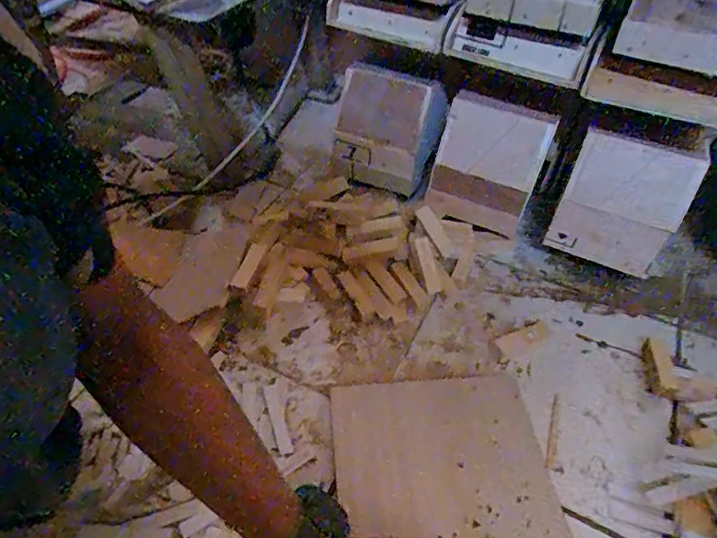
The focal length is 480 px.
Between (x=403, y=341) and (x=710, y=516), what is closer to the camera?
(x=710, y=516)

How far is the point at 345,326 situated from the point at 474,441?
8.26 inches

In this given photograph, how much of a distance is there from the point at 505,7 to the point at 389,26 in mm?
148

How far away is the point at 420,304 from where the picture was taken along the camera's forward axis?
636mm

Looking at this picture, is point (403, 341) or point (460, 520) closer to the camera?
point (460, 520)

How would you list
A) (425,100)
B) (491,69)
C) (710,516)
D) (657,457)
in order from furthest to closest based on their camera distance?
(425,100)
(491,69)
(657,457)
(710,516)

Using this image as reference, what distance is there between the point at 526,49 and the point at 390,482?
1.587 feet

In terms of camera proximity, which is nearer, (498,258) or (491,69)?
(491,69)

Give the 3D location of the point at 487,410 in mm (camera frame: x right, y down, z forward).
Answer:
(142, 156, 533)

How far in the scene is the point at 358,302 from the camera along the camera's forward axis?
2.072ft

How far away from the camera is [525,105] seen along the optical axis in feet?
2.003

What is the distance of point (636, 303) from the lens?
0.641 meters

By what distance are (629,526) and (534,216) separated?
38.1 cm

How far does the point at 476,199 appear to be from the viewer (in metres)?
0.692

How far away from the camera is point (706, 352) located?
0.591 metres

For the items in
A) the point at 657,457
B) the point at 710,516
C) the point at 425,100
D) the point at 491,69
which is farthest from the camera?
the point at 425,100

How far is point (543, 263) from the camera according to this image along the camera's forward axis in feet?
2.253

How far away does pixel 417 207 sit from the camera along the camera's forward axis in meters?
0.665

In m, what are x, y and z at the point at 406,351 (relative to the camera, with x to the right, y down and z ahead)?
(0.060, 0.103, 0.603)

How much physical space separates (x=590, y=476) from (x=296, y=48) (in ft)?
2.670

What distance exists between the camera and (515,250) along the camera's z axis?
2.297 feet

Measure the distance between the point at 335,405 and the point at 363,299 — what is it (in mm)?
147

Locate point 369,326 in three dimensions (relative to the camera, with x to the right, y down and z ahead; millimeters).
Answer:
(15, 74, 619)
